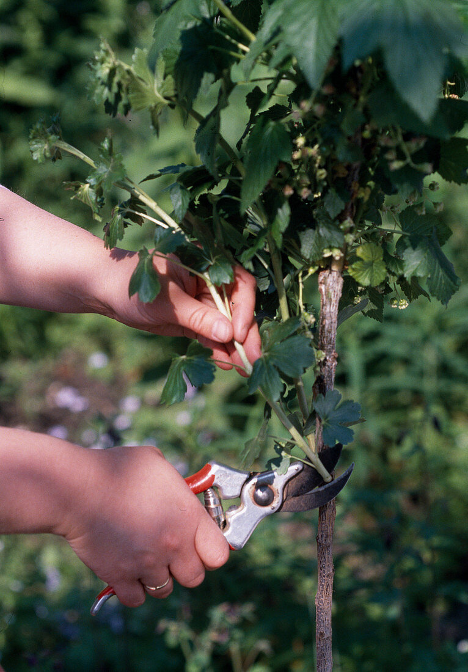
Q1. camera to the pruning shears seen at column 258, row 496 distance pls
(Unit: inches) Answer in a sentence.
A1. The pruning shears seen at column 258, row 496 lies at roughly 25.1in from the camera.

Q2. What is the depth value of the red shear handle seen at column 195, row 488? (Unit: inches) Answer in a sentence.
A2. The red shear handle seen at column 195, row 488 appears at a camera distance of 25.5in.

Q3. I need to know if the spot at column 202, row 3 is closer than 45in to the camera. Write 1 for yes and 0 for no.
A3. 1

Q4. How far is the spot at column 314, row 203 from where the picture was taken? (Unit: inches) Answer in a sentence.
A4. Seen from the camera, the spot at column 314, row 203 lies at a depth of 22.1in.

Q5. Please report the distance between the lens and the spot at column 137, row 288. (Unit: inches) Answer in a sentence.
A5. Seen from the camera, the spot at column 137, row 288 lies at a depth of 21.5in.

